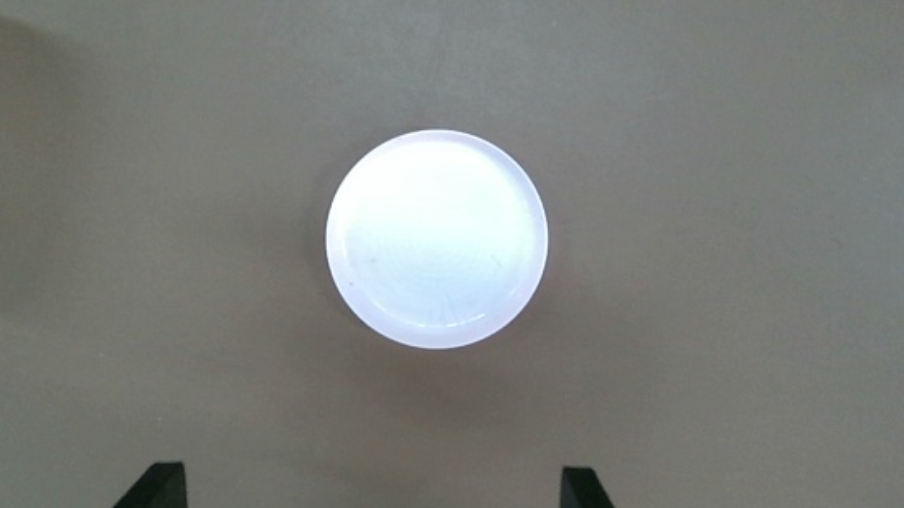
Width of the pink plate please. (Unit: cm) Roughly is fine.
Somewhere near 18cm.
